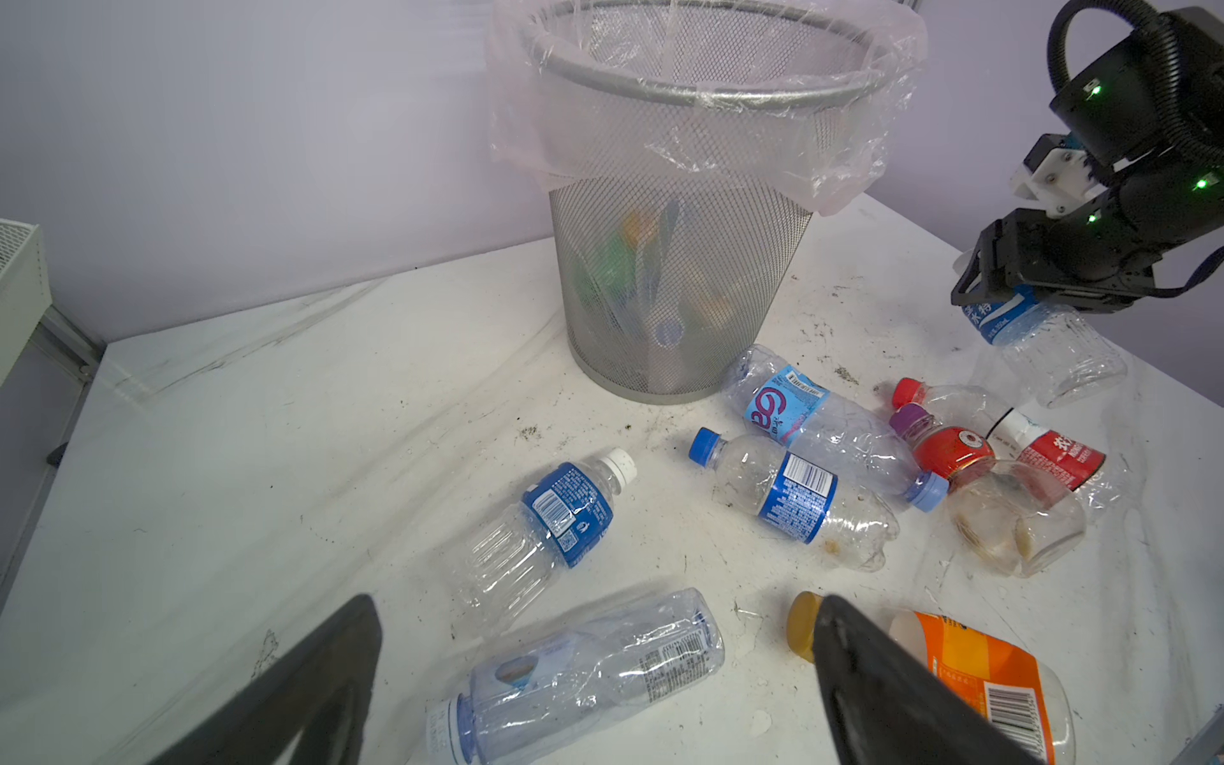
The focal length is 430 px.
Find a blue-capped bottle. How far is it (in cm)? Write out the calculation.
Pixel: (767, 482)
Opposite edges: (775, 526), (809, 461)
Size in pixels = √((809 - 775)² + (526 - 461)²) = 73 px
Physical size ≈ 5.6 cm
Depth = focal length · physical size / size in pixels = 430 · 5.6 / 73 = 33.0 cm
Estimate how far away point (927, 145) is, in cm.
71.7
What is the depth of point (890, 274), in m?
0.61
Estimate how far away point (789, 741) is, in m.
0.28
